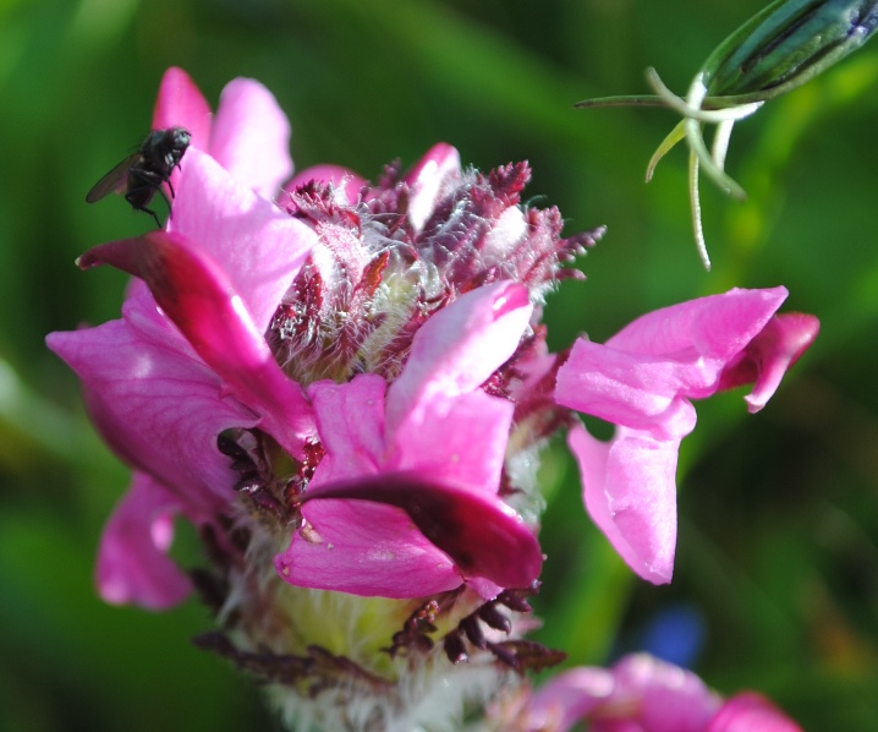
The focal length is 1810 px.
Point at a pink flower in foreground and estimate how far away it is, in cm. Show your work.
Location: (665, 408)
Endpoints: (592, 518), (746, 290)
Apparent size = √((746 - 592)² + (518 - 290)²) = 275 px
True size ≈ 1.1 cm
Depth = focal length · true size / apparent size = 1810 · 1.1 / 275 = 7.2 cm
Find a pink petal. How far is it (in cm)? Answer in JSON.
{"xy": [454, 523], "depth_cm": 7.0}
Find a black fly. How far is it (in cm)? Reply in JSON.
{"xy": [144, 170], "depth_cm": 8.3}
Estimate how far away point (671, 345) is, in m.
0.08
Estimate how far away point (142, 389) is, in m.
0.08
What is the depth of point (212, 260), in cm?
7.3
